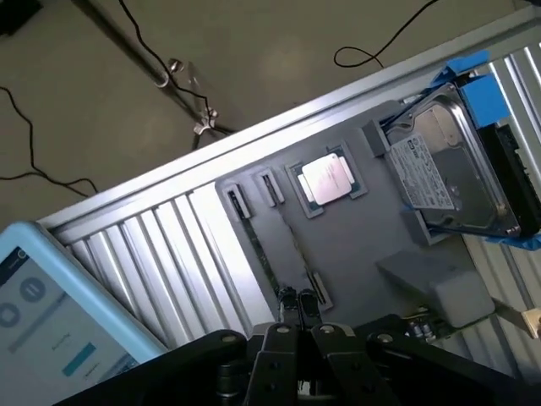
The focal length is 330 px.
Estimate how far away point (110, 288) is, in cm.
34.6
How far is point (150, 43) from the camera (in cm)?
120.2
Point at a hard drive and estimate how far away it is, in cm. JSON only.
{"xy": [459, 172], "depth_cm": 21.2}
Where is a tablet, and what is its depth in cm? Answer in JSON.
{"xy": [68, 337], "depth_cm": 31.0}
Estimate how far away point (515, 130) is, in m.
0.344
